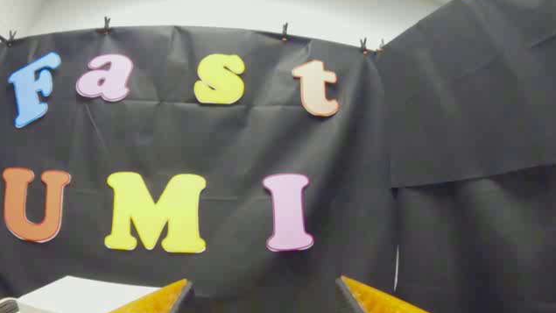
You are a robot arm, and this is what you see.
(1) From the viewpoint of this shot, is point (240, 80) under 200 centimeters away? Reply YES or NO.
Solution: YES.
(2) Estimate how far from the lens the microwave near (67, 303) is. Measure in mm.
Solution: 437 millimeters.
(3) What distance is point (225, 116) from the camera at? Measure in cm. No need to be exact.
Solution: 99 centimeters.
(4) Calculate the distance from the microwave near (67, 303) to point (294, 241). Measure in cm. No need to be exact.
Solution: 75 centimeters.
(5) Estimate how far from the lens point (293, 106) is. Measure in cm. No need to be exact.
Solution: 107 centimeters.
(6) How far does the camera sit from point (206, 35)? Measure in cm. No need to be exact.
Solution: 105 centimeters.
